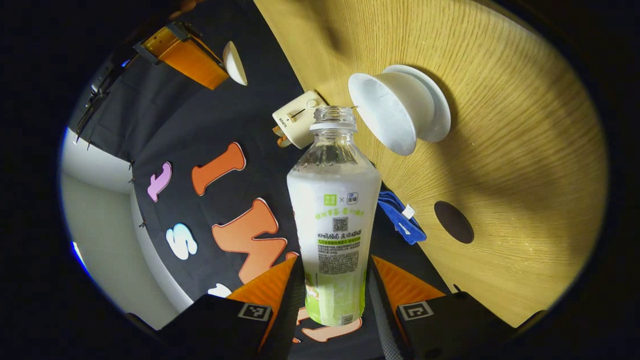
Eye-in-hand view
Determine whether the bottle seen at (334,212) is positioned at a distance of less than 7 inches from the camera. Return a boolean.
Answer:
true
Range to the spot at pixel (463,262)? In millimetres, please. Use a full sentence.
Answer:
Seen from the camera, the spot at pixel (463,262) lies at a depth of 250 millimetres.
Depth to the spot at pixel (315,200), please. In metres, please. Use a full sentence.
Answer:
Looking through the camera, the spot at pixel (315,200) is about 0.091 metres away.
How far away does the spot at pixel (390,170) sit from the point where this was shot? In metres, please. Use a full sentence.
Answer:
The camera sees the spot at pixel (390,170) at a depth of 0.363 metres.
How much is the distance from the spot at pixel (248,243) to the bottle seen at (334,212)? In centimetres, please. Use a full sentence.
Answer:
The real-world distance between the spot at pixel (248,243) and the bottle seen at (334,212) is approximately 65.5 centimetres.
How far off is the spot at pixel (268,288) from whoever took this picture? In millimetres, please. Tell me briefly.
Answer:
The depth of the spot at pixel (268,288) is 88 millimetres.
